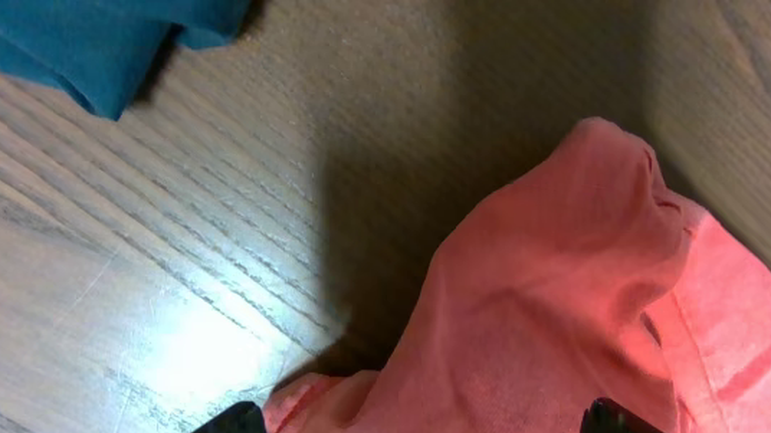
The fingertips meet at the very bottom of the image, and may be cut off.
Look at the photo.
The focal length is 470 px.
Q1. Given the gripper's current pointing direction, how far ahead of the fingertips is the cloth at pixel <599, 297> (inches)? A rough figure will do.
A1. 2 inches

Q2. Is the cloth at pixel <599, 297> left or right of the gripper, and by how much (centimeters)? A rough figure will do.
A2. Right: 5 centimeters

